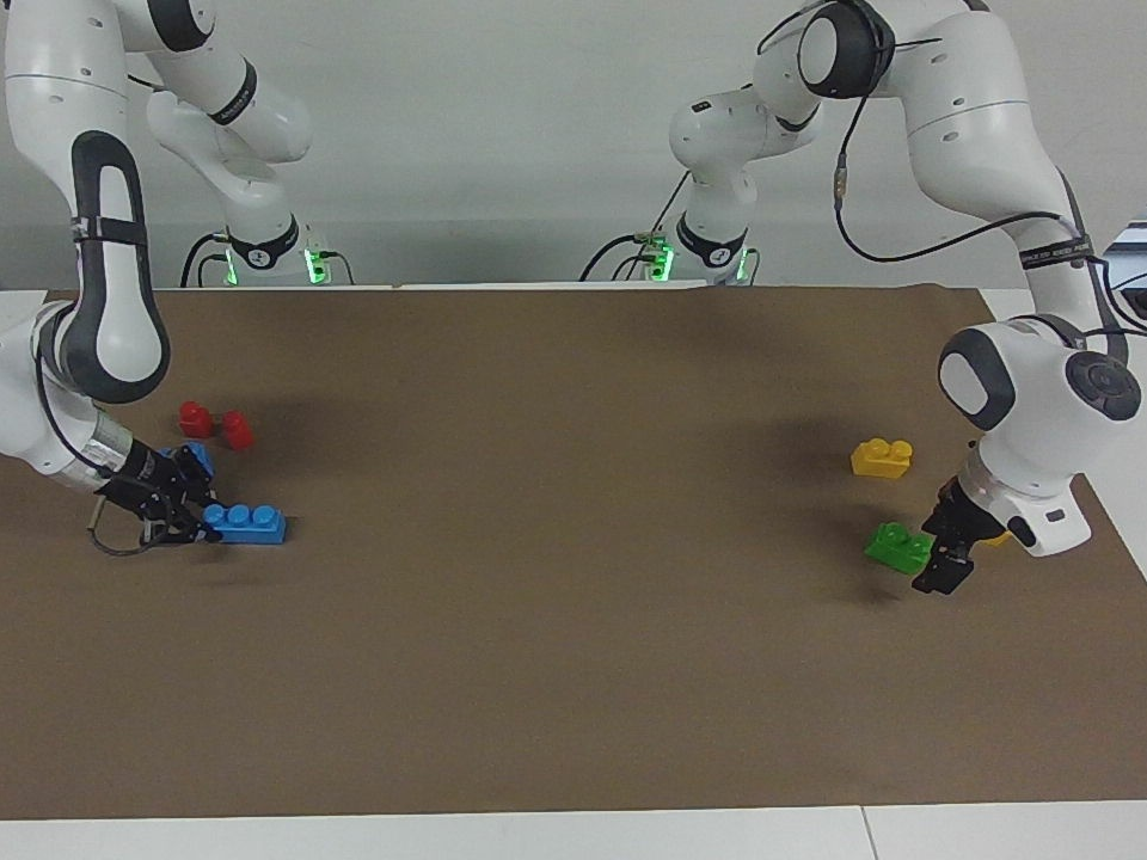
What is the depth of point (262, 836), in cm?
76.6
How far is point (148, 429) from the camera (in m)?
1.064
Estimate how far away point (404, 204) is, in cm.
185.1
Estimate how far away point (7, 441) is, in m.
0.720
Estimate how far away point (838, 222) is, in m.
1.972
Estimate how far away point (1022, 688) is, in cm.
86.9
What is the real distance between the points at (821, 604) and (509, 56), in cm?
125.7
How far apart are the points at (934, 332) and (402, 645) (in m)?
0.989
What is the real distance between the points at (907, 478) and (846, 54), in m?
0.566
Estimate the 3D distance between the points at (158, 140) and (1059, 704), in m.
1.435
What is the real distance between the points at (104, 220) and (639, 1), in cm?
123.1
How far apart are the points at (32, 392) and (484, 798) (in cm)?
62.4
